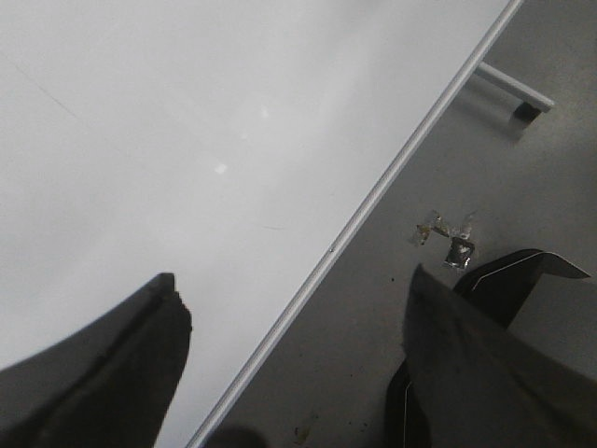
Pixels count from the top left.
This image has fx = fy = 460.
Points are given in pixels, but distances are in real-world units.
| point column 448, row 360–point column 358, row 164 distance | 27.0 centimetres |
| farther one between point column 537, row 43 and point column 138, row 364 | point column 537, row 43 |
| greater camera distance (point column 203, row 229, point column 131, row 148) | point column 203, row 229 |
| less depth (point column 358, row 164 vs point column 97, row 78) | point column 97, row 78 |
